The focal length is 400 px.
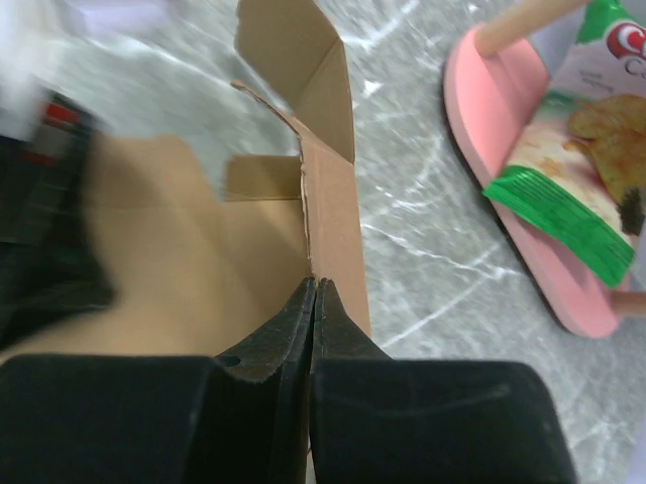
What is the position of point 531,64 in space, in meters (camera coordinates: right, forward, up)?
(0.223, 0.437, 0.196)

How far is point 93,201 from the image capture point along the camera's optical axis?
22.2cm

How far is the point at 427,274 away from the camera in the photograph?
0.363m

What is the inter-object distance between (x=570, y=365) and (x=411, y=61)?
402mm

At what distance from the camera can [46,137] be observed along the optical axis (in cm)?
12.1

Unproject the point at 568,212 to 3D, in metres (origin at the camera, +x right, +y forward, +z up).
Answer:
(0.219, 0.362, 0.025)

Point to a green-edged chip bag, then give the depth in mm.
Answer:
(580, 192), 352 mm

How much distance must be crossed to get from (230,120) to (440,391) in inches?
10.76

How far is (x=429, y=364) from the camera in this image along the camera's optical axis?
3.4 centimetres

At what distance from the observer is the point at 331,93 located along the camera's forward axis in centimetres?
19.4

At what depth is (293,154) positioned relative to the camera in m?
0.298

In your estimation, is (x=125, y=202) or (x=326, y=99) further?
(x=125, y=202)

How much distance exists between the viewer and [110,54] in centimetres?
23.9

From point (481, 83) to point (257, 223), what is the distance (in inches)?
10.54

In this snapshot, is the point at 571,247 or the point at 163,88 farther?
the point at 571,247

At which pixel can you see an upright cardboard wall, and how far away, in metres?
[328,202], 0.156 metres

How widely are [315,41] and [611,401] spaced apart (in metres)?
0.592

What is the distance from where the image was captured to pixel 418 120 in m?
0.375

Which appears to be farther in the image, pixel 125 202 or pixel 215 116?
pixel 215 116
